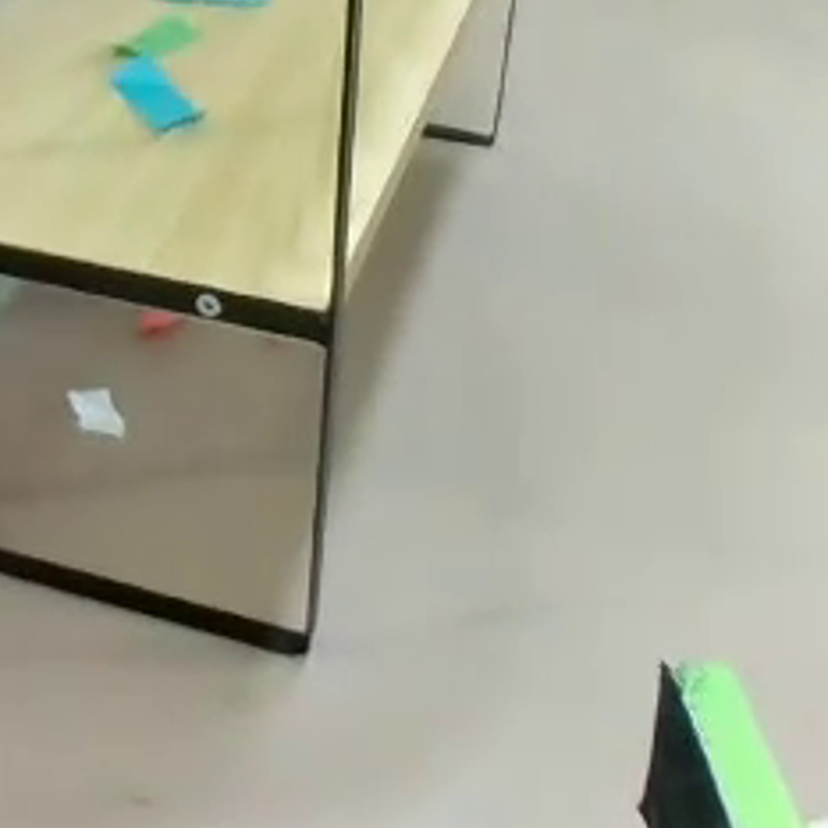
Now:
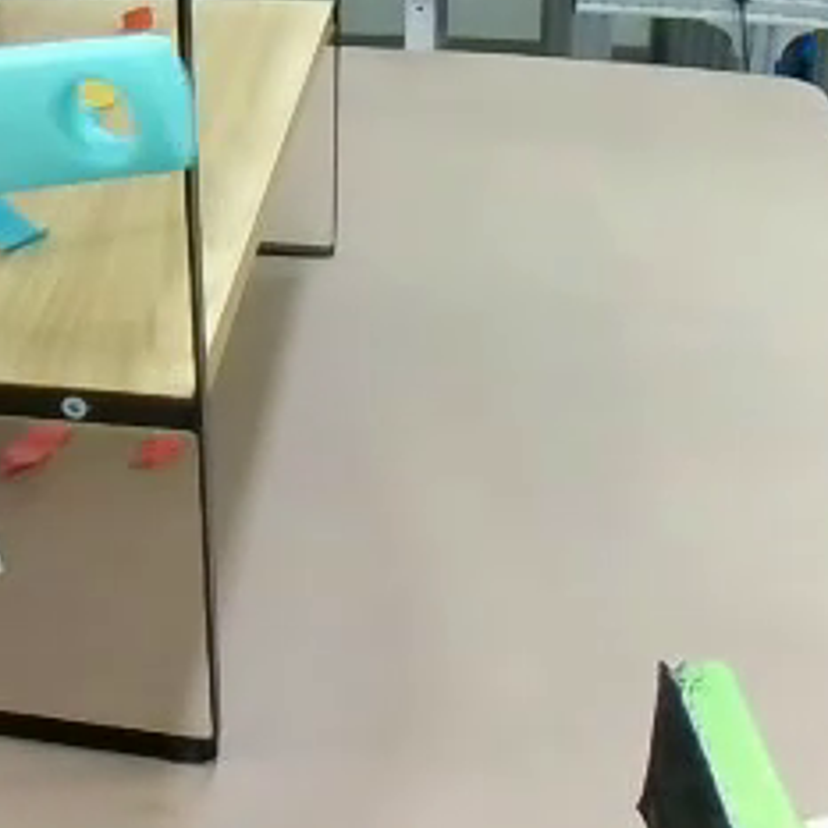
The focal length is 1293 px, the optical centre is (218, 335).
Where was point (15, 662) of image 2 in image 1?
[125, 530]
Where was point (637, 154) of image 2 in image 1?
[812, 80]
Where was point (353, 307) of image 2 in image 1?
[507, 199]
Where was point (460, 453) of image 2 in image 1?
[592, 370]
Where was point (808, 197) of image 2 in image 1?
out of view
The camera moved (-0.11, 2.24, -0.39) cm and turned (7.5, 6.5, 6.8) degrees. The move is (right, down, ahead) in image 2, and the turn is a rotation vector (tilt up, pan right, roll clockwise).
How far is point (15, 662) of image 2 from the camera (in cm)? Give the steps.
Match in image 1: (125, 530)
Lens distortion: too large to triangulate
Estimated depth ≈ 50.2 cm
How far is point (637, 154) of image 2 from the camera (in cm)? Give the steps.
Match in image 1: (812, 80)
Lens distortion: too large to triangulate
Estimated depth ≈ 91.9 cm
